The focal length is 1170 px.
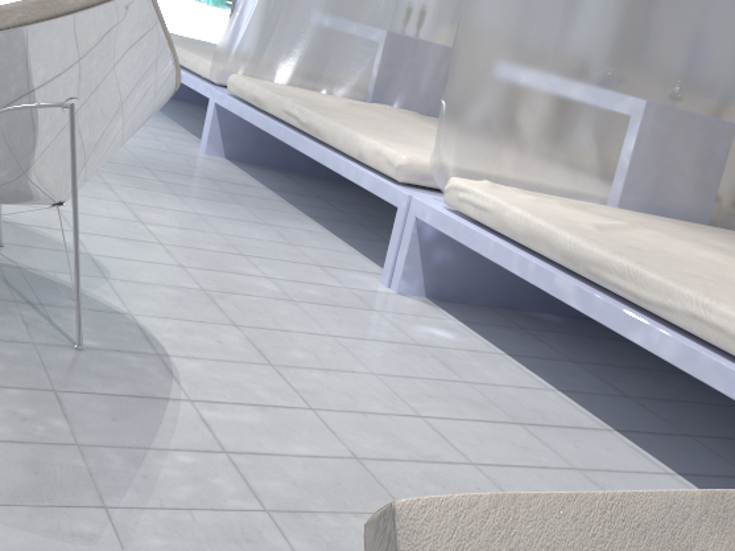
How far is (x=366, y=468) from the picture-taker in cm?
213

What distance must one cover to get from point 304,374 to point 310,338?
302mm

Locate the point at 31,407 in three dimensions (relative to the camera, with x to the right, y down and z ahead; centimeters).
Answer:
(-57, 23, 207)

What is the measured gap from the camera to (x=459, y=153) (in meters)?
3.55

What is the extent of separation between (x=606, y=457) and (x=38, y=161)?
1345 millimetres

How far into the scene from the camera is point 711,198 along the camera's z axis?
405 centimetres

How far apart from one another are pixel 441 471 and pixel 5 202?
1111 mm

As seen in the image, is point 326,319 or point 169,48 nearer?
point 169,48

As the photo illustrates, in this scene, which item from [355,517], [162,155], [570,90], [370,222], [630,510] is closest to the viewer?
[630,510]

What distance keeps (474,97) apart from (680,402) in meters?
1.14

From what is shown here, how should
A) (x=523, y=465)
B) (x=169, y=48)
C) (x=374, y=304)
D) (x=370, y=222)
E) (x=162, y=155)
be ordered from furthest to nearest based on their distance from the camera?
(x=162, y=155), (x=370, y=222), (x=374, y=304), (x=169, y=48), (x=523, y=465)

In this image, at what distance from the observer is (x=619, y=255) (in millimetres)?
2677

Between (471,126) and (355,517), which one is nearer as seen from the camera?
(355,517)

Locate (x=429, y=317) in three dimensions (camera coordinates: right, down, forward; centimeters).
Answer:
(18, 12, 339)

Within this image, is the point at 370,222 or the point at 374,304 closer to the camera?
the point at 374,304

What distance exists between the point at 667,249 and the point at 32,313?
5.09 feet

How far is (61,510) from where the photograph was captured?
1.71 m

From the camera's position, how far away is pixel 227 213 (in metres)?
4.25

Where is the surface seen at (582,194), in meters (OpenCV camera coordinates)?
(0.71, -0.27, 3.84)

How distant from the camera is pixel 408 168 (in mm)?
3705

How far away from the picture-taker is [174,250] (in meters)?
3.48

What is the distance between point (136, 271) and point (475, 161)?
1093 mm

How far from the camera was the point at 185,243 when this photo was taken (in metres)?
3.60
